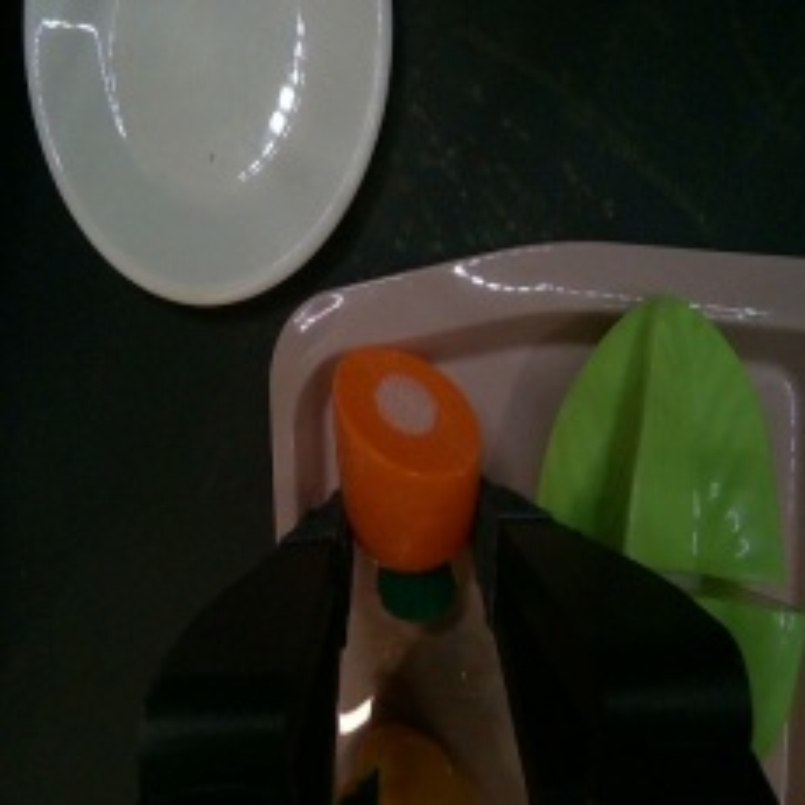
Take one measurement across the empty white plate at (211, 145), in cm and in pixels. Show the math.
Real size: about 8.8 cm
Edges: (47, 154), (369, 154)
Apparent size = 369 - 47 = 322 px
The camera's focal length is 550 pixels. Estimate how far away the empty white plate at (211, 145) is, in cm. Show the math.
Depth = focal length * real size / apparent size = 550 * 8.8 / 322 = 15.0 cm
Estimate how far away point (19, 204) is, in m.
0.162
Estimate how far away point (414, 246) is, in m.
0.146
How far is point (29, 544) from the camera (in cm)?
17.1
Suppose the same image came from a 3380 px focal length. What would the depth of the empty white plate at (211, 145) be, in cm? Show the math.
Depth = focal length * real size / apparent size = 3380 * 8.8 / 322 = 92.4 cm
